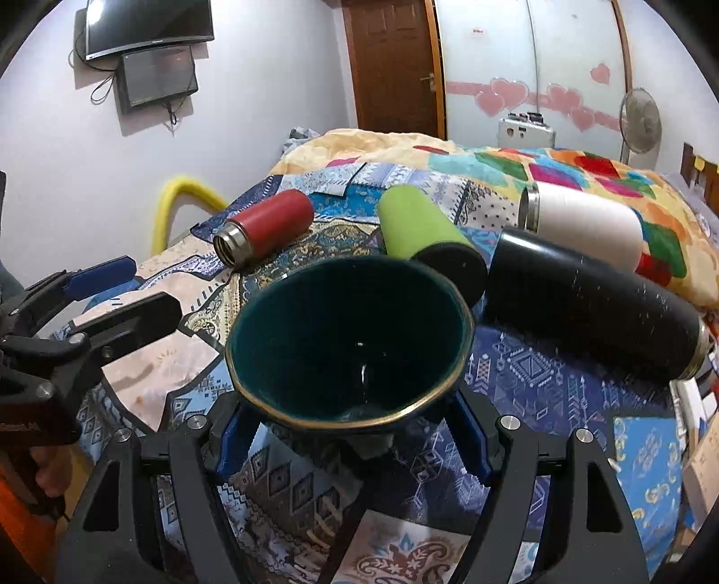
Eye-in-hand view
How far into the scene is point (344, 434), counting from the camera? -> 53 mm
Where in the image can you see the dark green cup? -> (350, 336)
